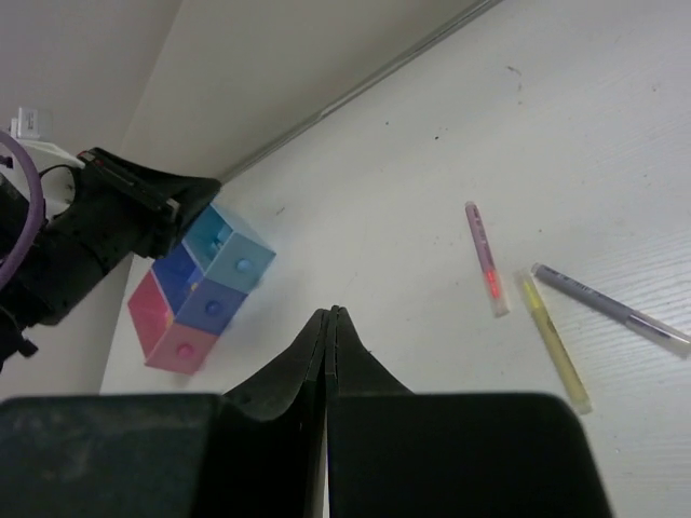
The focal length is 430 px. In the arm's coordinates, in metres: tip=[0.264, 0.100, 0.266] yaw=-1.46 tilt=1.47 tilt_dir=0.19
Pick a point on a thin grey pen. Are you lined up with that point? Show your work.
Thin grey pen: pixel (637, 317)
Going straight down, the gripper lands at: (551, 427)
Gap right in the picture ~ 0.076 m
Gap up in the picture ~ 0.062 m
Picture right, in the arm's axes = (cos(yaw), sin(yaw)) = (cos(-1.46), sin(-1.46)) = (0.111, -0.994)
Picture up, in the arm's axes = (-sin(yaw), cos(yaw)) = (0.994, 0.111)
Move = gap right * picture right + gap up * picture up = 0.076 * (0.111, -0.994) + 0.062 * (0.994, 0.111) = (0.070, -0.069) m
New position = tip + move = (0.264, 0.100) + (0.070, -0.069) = (0.334, 0.031) m
Distance to move = sqrt(0.070**2 + (-0.069)**2) = 0.098 m
Lined up (within 0.02 m)? 0.098 >= 0.02, so no
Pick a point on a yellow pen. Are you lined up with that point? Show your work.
Yellow pen: pixel (577, 393)
Going straight down, the gripper lands at: (551, 427)
Gap right in the picture ~ 0.024 m
Gap up in the picture ~ 0.019 m
Picture right, in the arm's axes = (cos(yaw), sin(yaw)) = (cos(-1.46), sin(-1.46)) = (0.111, -0.994)
Picture up, in the arm's axes = (-sin(yaw), cos(yaw)) = (0.994, 0.111)
Move = gap right * picture right + gap up * picture up = 0.024 * (0.111, -0.994) + 0.019 * (0.994, 0.111) = (0.022, -0.022) m
New position = tip + move = (0.264, 0.100) + (0.022, -0.022) = (0.286, 0.078) m
Distance to move = sqrt(0.022**2 + (-0.022)**2) = 0.031 m
Lined up (within 0.02 m)? 0.031 >= 0.02, so no
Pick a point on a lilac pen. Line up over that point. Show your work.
Lilac pen: pixel (498, 297)
Going straight down, the gripper lands at: (551, 427)
Gap right in the picture ~ -0.015 m
Gap up in the picture ~ 0.109 m
Picture right, in the arm's axes = (cos(yaw), sin(yaw)) = (cos(-1.46), sin(-1.46)) = (0.111, -0.994)
Picture up, in the arm's axes = (-sin(yaw), cos(yaw)) = (0.994, 0.111)
Move = gap right * picture right + gap up * picture up = -0.015 * (0.111, -0.994) + 0.109 * (0.994, 0.111) = (0.107, 0.027) m
New position = tip + move = (0.264, 0.100) + (0.107, 0.027) = (0.371, 0.127) m
Distance to move = sqrt(0.107**2 + 0.027**2) = 0.110 m
Lined up already (within 0.02 m)? 0.110 >= 0.02, so no
